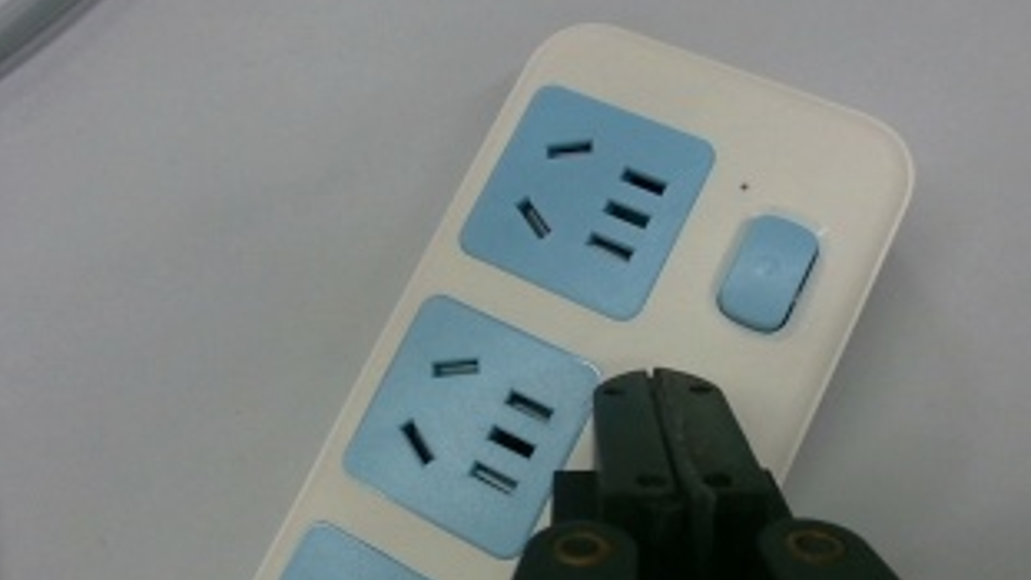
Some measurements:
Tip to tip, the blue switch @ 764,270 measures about 2 cm.
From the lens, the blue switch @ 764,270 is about 11 cm away.
